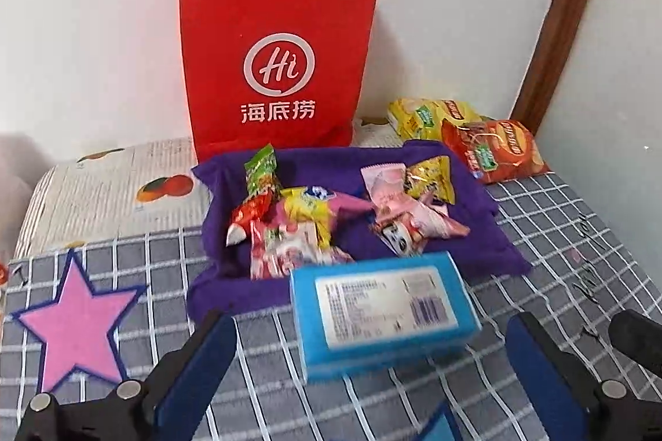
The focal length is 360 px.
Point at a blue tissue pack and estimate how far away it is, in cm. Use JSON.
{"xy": [381, 312], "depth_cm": 28.9}
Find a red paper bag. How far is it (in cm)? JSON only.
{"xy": [275, 37], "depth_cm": 35.3}
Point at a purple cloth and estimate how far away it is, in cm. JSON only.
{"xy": [224, 286], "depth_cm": 30.3}
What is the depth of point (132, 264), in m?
0.329
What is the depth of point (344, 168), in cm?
48.9
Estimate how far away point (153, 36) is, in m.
0.380
